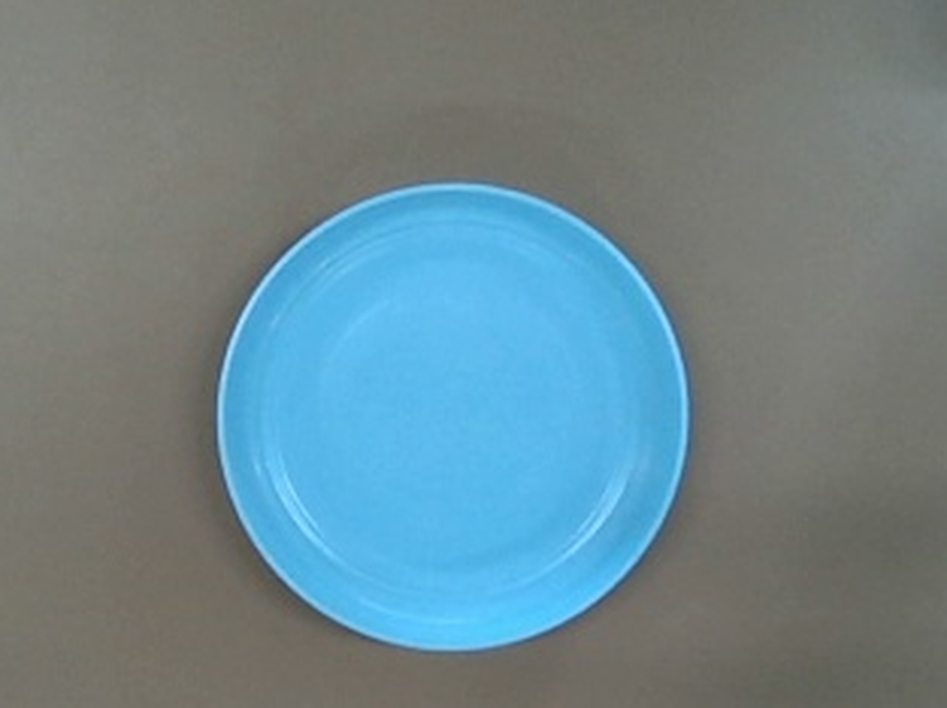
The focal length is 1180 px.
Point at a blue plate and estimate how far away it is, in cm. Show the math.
Location: (455, 385)
Edge pixels: (288, 581), (617, 252)
Span in the image = √((617 − 288)² + (581 − 252)²) = 465 px
Physical span ≈ 19.9 cm
Distance = focal length × physical span / span in the image = 1180 × 19.9 / 465 = 50.5 cm
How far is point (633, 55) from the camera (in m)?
0.494
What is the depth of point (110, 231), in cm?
50.9
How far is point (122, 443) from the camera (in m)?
0.523
